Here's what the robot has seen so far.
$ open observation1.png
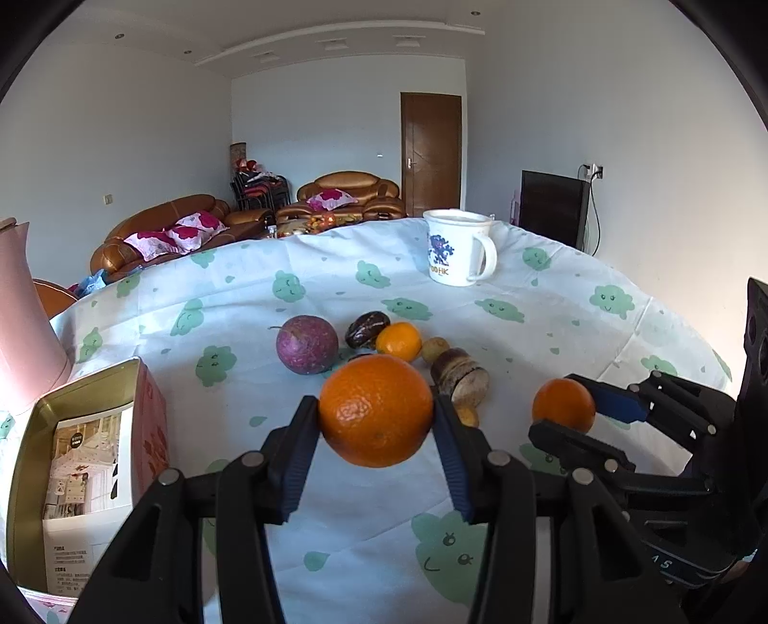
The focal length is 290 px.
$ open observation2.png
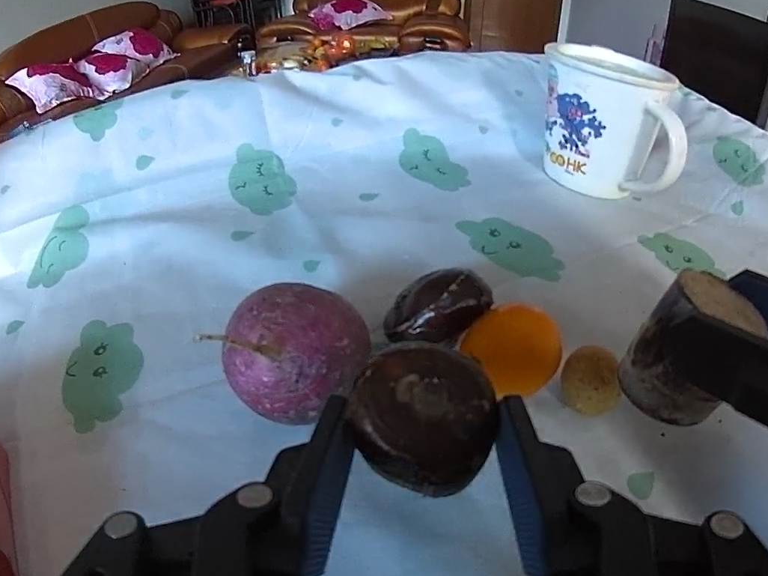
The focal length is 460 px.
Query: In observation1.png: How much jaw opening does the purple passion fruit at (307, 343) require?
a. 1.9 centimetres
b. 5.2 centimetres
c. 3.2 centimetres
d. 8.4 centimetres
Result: b.
